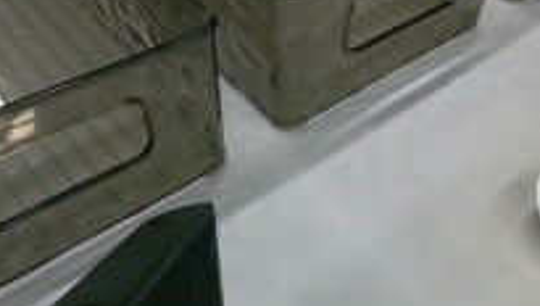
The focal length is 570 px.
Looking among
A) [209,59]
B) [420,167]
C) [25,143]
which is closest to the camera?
[25,143]

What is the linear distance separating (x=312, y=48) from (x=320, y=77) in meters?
0.020

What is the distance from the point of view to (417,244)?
9.28 inches

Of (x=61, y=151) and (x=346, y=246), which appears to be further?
(x=61, y=151)

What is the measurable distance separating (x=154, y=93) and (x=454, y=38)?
191mm

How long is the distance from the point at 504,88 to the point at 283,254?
6.21 inches

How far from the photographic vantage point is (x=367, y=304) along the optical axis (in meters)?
0.219

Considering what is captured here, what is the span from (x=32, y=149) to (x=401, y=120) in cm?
16.8

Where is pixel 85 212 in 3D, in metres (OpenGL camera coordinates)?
(-0.067, -0.023, -0.228)

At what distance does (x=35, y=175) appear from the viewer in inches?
10.32

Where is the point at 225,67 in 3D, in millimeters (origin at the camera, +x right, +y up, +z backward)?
(-20, 42, -294)

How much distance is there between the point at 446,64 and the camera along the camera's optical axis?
31.0cm

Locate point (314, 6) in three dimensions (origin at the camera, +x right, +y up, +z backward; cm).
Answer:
(1.9, 5.8, -23.2)

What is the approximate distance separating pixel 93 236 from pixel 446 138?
16.4cm

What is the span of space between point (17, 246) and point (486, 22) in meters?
0.272

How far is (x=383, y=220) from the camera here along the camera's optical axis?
0.802ft

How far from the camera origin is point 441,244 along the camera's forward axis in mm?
235

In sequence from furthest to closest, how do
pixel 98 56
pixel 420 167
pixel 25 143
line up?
pixel 98 56, pixel 420 167, pixel 25 143

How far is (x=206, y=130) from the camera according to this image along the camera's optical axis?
0.242 m

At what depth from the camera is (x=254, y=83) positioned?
27.5cm

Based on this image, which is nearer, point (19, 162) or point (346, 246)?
point (346, 246)

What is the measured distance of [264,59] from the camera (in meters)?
0.255

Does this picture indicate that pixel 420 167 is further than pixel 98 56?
No
